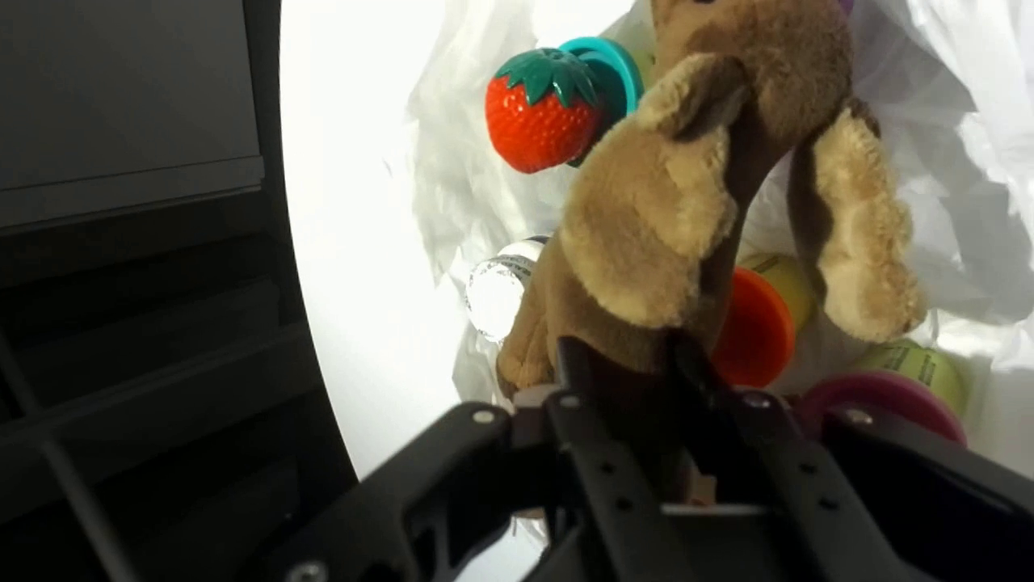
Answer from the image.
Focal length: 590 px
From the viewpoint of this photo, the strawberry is 21.0 cm away.
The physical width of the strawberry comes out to 4.1 cm.
